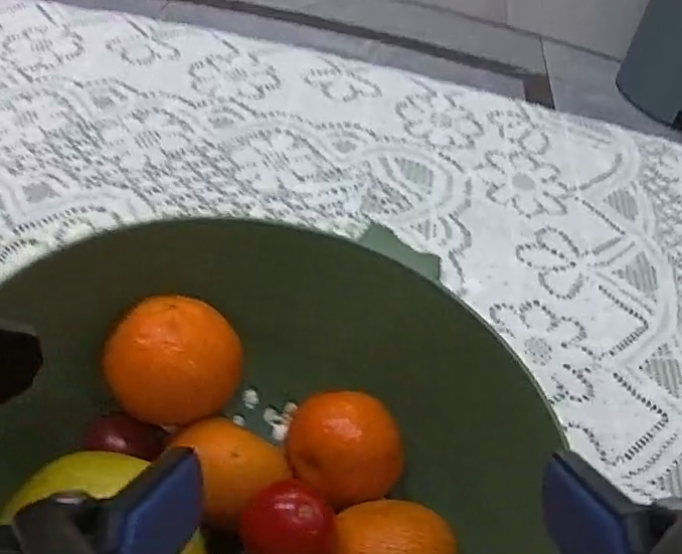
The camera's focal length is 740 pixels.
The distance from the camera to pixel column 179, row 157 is 42 cm.
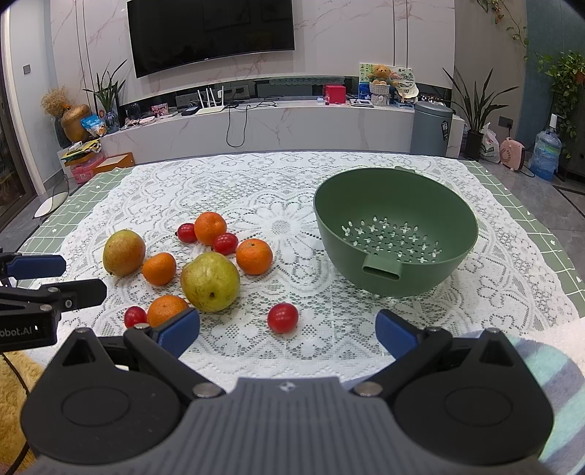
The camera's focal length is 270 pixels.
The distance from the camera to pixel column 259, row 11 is 131 cm.
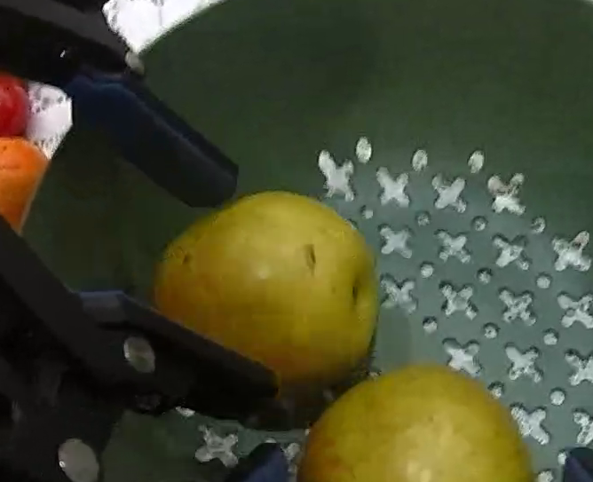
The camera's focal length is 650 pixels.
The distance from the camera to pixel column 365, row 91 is 23 cm.
